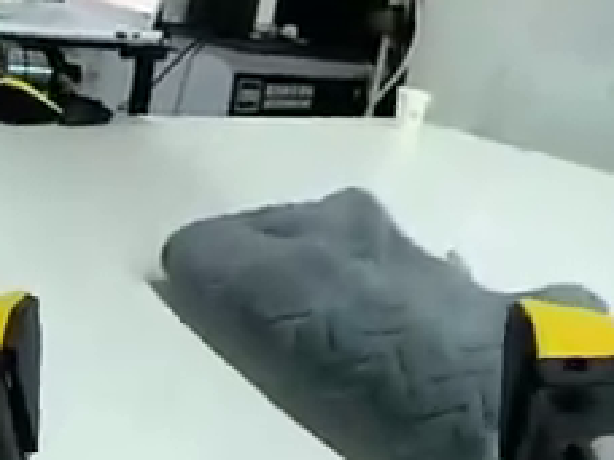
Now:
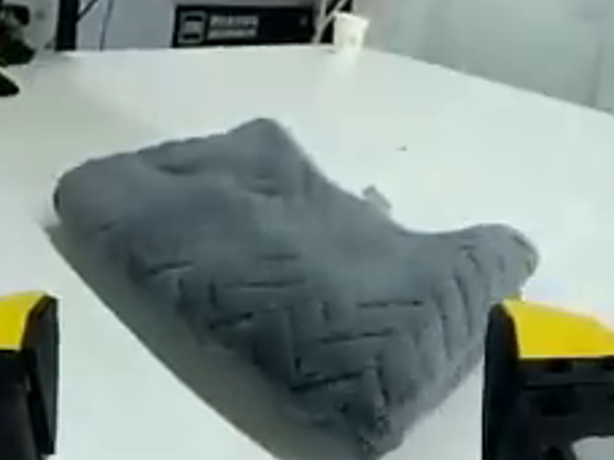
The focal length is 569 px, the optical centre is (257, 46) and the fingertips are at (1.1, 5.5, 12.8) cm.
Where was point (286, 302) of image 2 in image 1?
[396, 348]
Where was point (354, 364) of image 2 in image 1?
[459, 398]
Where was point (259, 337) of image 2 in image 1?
[375, 378]
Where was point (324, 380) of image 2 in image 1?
[431, 414]
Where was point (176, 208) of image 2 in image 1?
[282, 266]
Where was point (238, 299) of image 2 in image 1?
[354, 345]
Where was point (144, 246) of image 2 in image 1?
[259, 299]
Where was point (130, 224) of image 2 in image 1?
[239, 280]
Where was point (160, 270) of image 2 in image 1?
[276, 321]
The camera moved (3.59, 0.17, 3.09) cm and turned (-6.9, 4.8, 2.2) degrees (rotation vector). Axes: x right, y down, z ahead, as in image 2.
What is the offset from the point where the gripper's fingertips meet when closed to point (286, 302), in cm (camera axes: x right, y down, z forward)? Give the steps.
In image 1: (396, 348)
Lens distortion: too large to triangulate
Depth ≈ 21.0 cm
Right of the camera ≈ 1.2 cm
Down from the camera ≈ 10.2 cm
Offset = (right, down, depth) − fingertips = (1.2, 10.2, 21.0) − (1.1, 5.5, 12.8) = (0.1, 4.7, 8.2) cm
Would the fingertips close on that exact spot? no
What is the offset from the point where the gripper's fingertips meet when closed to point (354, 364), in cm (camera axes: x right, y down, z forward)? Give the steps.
In image 1: (459, 398)
Lens distortion: too large to triangulate
Depth ≈ 17.9 cm
Right of the camera ≈ 3.5 cm
Down from the camera ≈ 11.4 cm
Offset = (right, down, depth) − fingertips = (3.5, 11.4, 17.9) − (1.1, 5.5, 12.8) = (2.4, 5.9, 5.1) cm
Would the fingertips close on that exact spot? no
